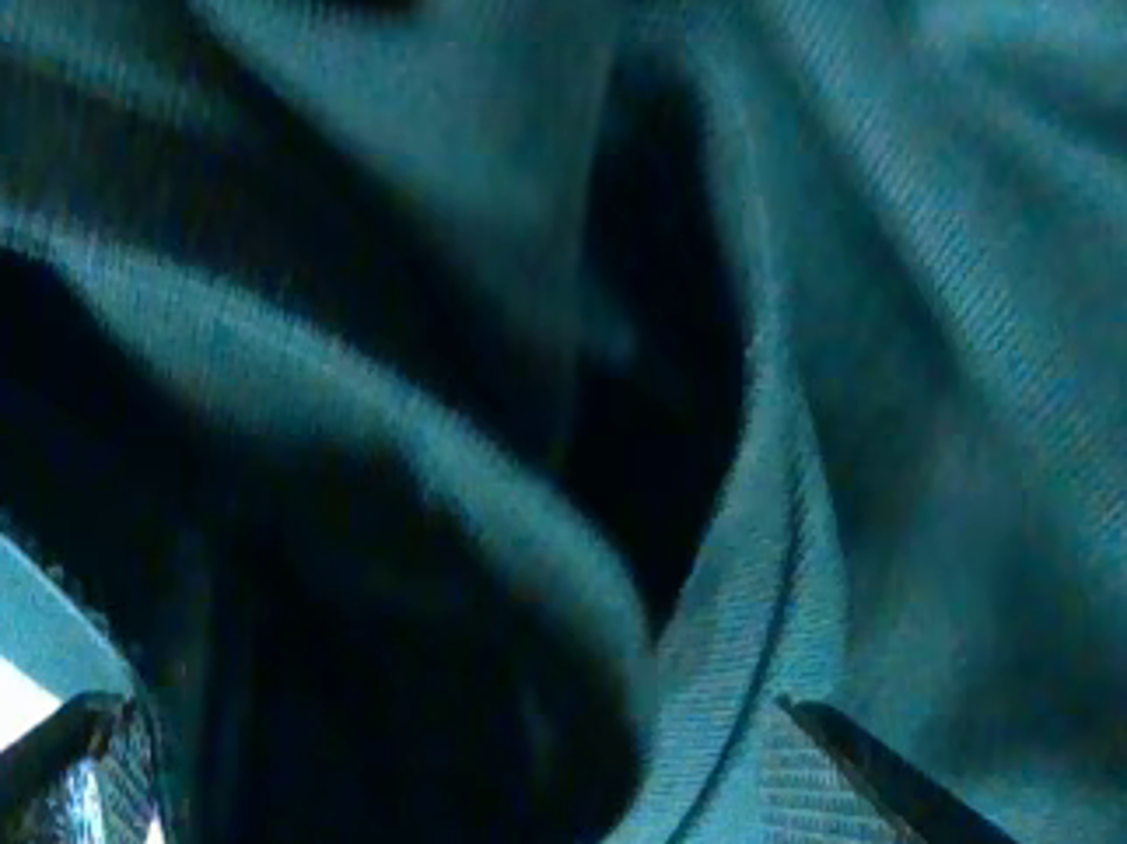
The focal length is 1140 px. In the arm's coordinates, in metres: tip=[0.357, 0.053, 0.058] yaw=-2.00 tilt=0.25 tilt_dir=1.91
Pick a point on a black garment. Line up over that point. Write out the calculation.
Black garment: pixel (677, 211)
Where the gripper would land: (518, 447)
Offset right in the picture: about 0.014 m
Offset up in the picture: about 0.025 m
Picture right, in the arm's axes = (cos(yaw), sin(yaw)) = (cos(-2.00), sin(-2.00)) = (-0.416, -0.909)
Picture up, in the arm's axes = (-sin(yaw), cos(yaw)) = (0.909, -0.416)
Move = offset right * picture right + offset up * picture up = 0.014 * (-0.416, -0.909) + 0.025 * (0.909, -0.416) = (0.017, -0.023) m
New position = tip + move = (0.357, 0.053) + (0.017, -0.023) = (0.374, 0.030) m
Length of the move = sqrt(0.017^2 + (-0.023)^2) = 0.029 m
Lined up already (within 0.02 m)? 0.029 >= 0.02, so no
